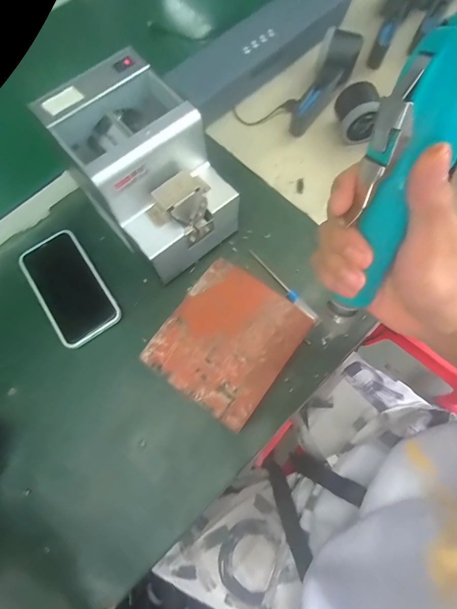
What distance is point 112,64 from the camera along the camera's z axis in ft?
1.121

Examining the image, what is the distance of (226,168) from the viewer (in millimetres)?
475

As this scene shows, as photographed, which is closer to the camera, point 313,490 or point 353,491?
point 353,491

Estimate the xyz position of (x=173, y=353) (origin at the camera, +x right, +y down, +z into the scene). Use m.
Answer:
(-0.058, 0.052, 0.357)

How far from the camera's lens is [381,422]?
1.676ft

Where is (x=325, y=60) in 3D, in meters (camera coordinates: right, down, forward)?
(0.140, -0.353, 0.490)

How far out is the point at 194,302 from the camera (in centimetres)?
37.5

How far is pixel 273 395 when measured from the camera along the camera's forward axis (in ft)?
1.238

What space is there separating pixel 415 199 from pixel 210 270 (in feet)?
0.783

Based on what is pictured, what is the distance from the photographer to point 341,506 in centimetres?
41.3

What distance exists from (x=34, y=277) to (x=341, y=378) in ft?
1.560

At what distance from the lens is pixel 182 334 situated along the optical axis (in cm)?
36.4

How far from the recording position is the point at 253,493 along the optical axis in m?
0.513

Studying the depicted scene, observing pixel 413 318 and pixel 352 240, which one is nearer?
pixel 352 240

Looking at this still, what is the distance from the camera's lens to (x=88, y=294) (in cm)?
41.2

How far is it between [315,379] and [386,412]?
0.703 feet

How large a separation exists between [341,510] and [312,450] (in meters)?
0.141

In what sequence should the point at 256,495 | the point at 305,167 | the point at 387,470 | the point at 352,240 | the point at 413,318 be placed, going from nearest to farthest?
the point at 352,240, the point at 413,318, the point at 387,470, the point at 305,167, the point at 256,495

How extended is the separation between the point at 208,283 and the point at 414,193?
0.236 m

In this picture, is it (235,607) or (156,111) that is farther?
(235,607)

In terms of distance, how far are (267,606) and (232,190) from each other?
513 millimetres

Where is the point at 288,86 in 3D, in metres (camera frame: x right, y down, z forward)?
(0.096, -0.350, 0.544)

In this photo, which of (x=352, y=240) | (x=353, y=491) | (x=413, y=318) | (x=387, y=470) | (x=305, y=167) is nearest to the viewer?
(x=352, y=240)
